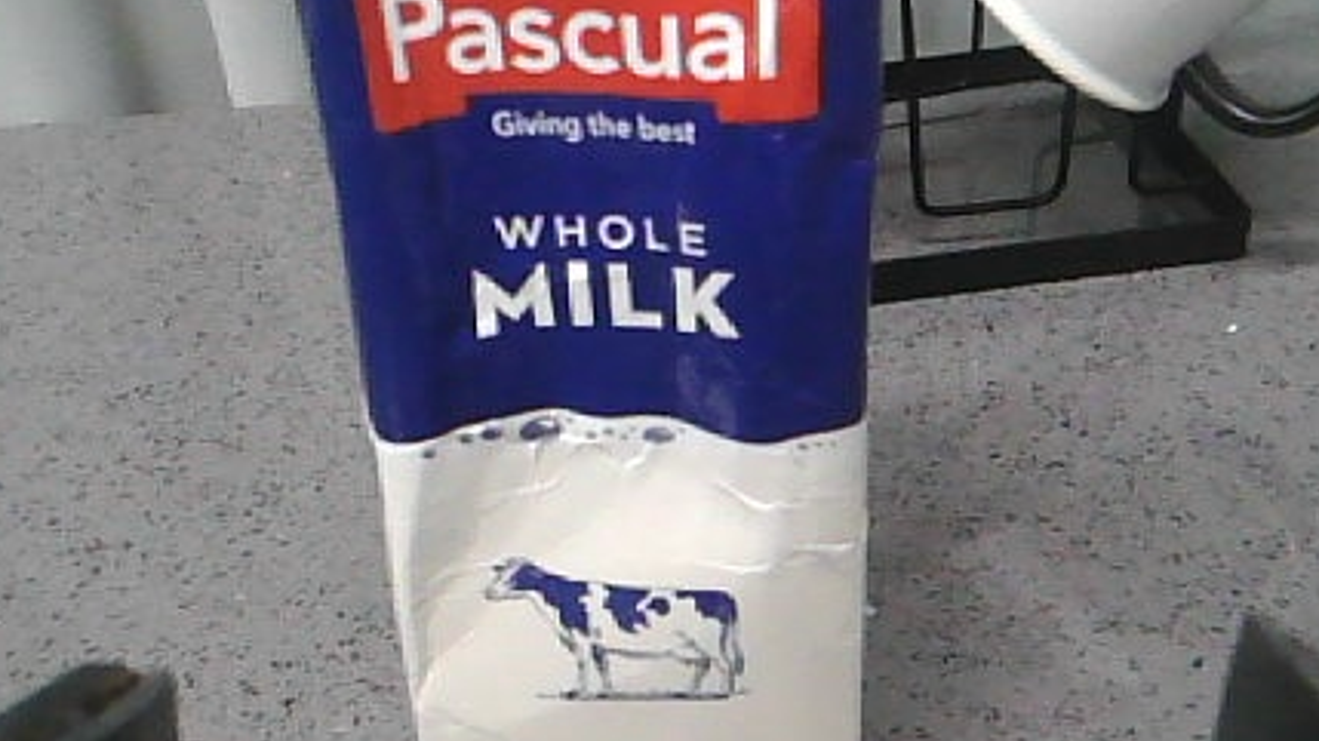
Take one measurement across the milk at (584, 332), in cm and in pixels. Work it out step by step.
Real size ≈ 6.7 cm
Edges: (358, 332), (862, 332)
Size in the image = 862 − 358 = 504 px
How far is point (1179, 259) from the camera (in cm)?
43.9
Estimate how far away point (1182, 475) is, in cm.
36.5
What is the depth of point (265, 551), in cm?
36.5
